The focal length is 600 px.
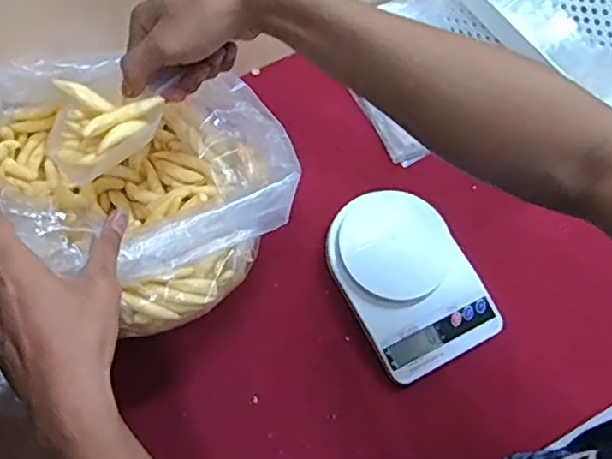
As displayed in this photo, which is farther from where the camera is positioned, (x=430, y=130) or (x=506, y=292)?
(x=506, y=292)

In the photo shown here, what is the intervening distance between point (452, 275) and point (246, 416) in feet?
0.82

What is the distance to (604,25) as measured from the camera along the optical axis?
73.5cm

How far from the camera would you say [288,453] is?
0.55 metres

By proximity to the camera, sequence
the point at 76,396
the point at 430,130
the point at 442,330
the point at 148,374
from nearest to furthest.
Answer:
the point at 76,396 → the point at 430,130 → the point at 148,374 → the point at 442,330

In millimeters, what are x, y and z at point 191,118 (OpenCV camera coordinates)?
(-98, -94, 502)

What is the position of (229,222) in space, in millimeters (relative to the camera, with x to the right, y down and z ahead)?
(-58, -5, 449)

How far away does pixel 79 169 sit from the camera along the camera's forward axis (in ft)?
1.37

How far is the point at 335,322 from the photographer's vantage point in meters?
0.62

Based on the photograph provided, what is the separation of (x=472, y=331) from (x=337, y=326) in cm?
13.3

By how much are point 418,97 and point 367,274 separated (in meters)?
0.25

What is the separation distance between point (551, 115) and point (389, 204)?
0.893ft

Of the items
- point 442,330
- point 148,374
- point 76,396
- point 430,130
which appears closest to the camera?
point 76,396

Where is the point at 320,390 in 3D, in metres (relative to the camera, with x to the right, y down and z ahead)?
(0.014, 0.158, 0.583)

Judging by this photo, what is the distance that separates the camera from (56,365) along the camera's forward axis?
0.32 metres

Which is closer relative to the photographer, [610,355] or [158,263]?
[158,263]

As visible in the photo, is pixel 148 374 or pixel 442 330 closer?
pixel 148 374

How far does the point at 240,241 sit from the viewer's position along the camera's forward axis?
1.504ft

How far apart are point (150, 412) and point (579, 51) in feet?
2.05

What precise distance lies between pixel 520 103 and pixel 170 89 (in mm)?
237

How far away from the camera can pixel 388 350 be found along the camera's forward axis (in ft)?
1.94

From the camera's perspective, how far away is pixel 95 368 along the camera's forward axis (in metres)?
0.33

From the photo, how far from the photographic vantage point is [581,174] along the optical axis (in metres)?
0.36
